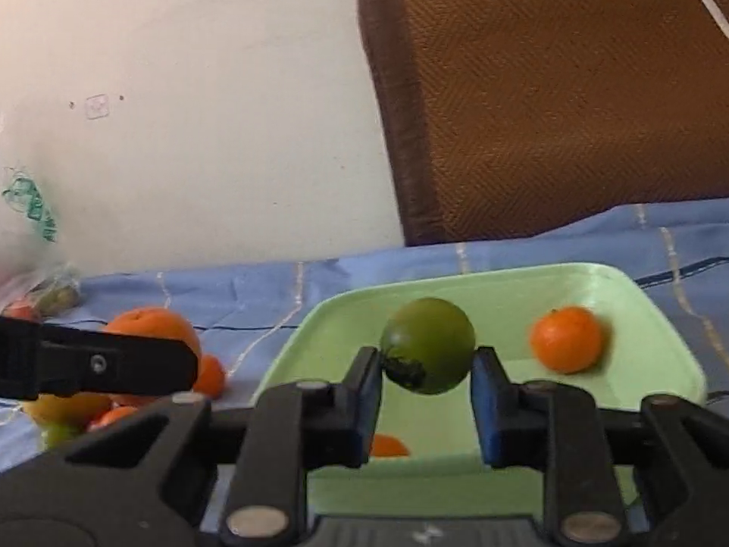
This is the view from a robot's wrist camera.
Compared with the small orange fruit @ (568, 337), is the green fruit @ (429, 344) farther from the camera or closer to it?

closer

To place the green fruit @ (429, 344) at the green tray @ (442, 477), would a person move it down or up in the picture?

down

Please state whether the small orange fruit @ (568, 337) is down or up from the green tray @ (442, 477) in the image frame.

up

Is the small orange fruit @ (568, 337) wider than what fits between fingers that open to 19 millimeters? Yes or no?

yes

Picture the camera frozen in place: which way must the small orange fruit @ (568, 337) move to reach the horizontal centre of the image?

left

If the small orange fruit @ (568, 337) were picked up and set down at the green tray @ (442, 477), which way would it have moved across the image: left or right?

left

